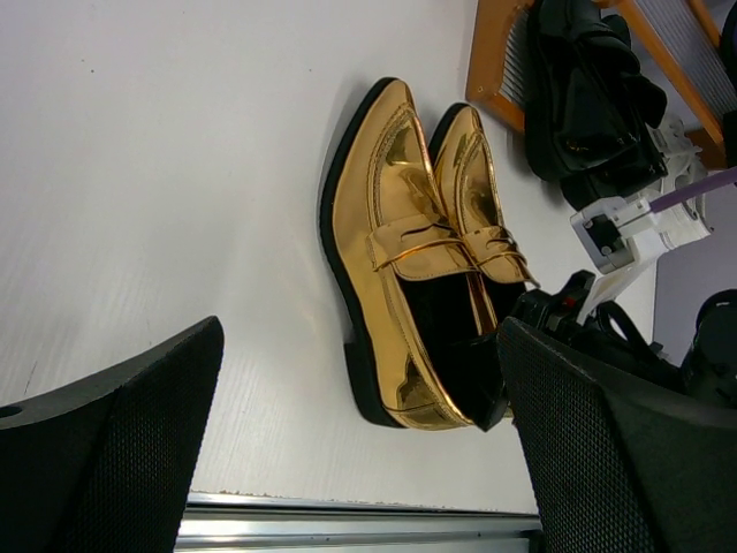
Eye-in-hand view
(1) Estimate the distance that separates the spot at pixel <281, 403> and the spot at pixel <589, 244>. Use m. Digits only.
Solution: 0.236
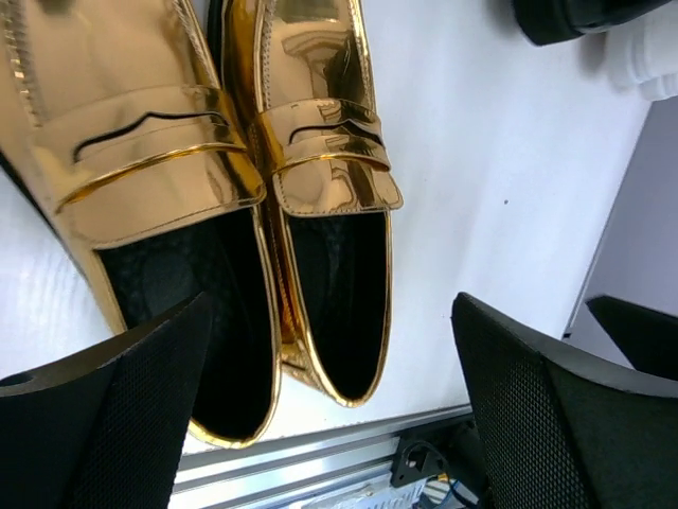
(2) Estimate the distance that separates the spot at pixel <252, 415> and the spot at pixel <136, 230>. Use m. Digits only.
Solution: 0.099
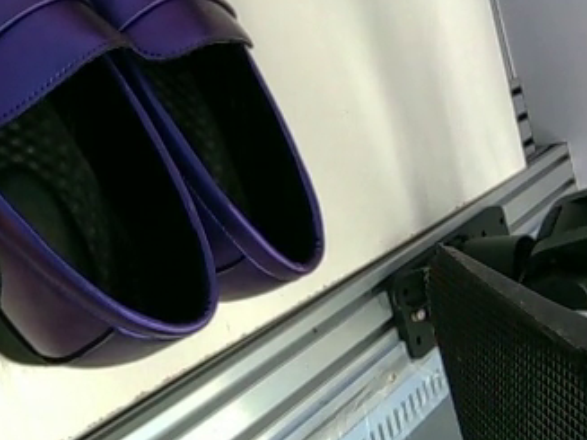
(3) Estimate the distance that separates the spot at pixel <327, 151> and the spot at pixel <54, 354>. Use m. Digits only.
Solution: 0.283
